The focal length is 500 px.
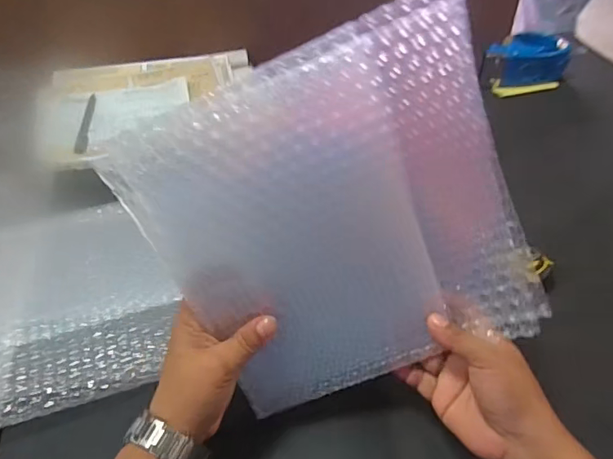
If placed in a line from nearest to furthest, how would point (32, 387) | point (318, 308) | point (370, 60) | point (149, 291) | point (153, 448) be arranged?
1. point (370, 60)
2. point (153, 448)
3. point (318, 308)
4. point (32, 387)
5. point (149, 291)

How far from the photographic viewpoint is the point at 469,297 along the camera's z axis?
0.393m

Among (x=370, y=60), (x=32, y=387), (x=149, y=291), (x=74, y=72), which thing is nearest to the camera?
(x=370, y=60)

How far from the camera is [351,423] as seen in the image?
1.422 feet

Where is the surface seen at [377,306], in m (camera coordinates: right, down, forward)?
(0.054, 0.059, 0.384)

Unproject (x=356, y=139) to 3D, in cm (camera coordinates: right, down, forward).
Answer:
(3.1, -5.7, 31.4)

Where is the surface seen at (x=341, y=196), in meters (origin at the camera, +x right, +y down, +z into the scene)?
(0.023, -0.022, 0.331)

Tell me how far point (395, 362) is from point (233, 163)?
0.209 meters

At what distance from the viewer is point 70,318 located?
1.594 feet

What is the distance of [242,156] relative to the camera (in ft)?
1.012

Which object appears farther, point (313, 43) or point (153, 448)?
point (153, 448)

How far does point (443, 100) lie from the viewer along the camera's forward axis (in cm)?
32.1

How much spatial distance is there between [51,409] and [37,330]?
0.291ft

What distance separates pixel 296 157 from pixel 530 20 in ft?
4.878

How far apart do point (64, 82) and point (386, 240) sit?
0.676 m

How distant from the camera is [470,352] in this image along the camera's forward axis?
361mm

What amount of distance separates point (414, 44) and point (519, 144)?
63.3 centimetres

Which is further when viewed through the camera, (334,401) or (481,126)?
(334,401)

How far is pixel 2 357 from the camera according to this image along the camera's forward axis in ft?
1.486

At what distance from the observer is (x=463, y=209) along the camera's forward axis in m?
0.363

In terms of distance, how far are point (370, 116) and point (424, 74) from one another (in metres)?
0.042

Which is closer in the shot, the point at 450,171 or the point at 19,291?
the point at 450,171

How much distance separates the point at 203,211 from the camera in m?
0.324
